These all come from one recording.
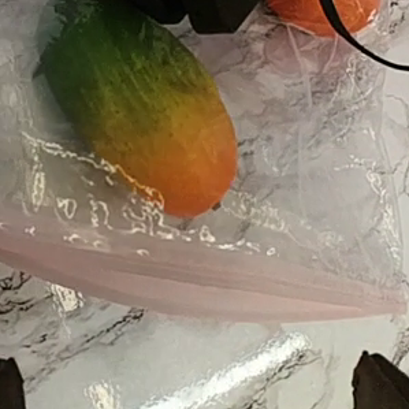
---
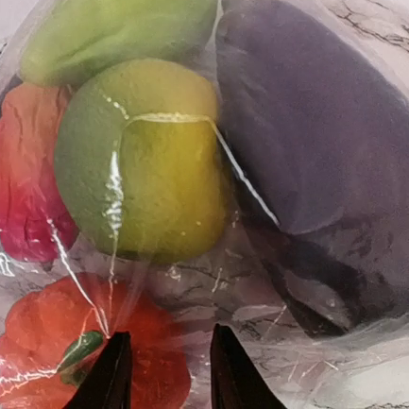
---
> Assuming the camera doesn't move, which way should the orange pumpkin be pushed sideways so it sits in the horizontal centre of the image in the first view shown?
left
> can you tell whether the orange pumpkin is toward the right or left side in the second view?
left
